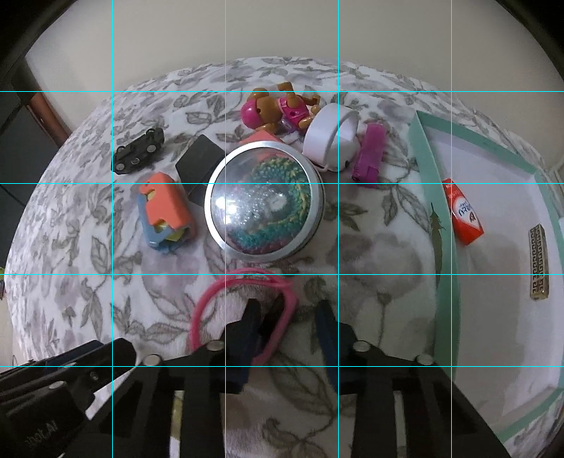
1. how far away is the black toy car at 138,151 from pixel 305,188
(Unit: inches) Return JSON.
{"estimate_in": 7.9}
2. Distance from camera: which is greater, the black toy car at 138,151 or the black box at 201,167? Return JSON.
{"estimate": "black toy car"}
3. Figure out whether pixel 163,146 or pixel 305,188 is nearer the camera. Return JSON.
{"estimate": "pixel 305,188"}
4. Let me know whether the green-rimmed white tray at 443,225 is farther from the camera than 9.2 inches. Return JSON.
{"estimate": false}
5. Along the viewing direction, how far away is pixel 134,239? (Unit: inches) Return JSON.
{"estimate_in": 6.3}
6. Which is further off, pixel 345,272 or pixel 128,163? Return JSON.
{"estimate": "pixel 128,163"}
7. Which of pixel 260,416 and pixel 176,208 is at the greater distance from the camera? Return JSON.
{"estimate": "pixel 176,208"}
